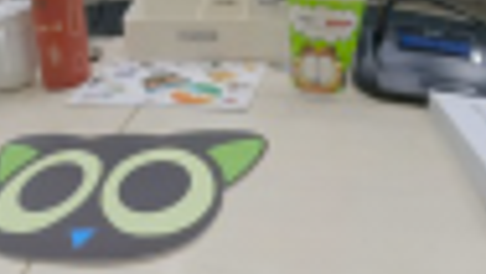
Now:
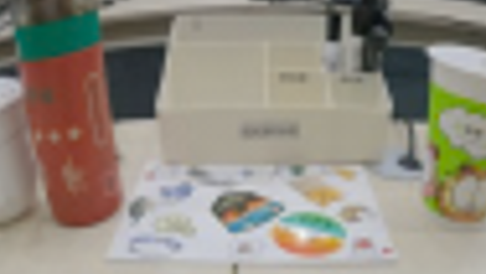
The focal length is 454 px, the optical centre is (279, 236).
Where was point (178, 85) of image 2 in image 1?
[143, 5]
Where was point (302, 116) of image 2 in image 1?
[221, 25]
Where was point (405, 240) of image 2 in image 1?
[264, 101]
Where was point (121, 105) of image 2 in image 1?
hidden
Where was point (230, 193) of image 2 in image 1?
[159, 72]
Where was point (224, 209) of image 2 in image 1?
[150, 80]
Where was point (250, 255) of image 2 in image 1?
[151, 102]
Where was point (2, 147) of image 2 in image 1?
[15, 38]
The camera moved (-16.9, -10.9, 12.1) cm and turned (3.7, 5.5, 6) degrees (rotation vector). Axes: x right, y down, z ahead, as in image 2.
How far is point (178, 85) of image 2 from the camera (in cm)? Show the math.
In image 1: (143, 5)
Lens distortion: too large to triangulate
Estimated depth ≈ 42.9 cm
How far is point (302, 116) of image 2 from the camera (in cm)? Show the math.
In image 1: (221, 25)
Lens distortion: too large to triangulate
Estimated depth ≈ 40.5 cm
